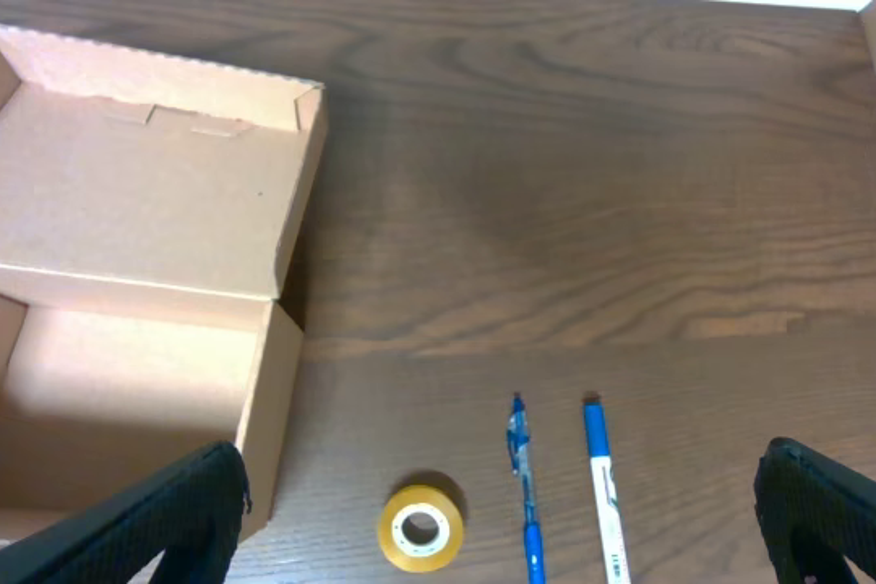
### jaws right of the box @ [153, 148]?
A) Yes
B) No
A

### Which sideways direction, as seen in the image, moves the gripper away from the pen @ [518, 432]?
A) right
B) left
B

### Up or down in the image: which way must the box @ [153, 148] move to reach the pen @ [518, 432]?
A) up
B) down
B

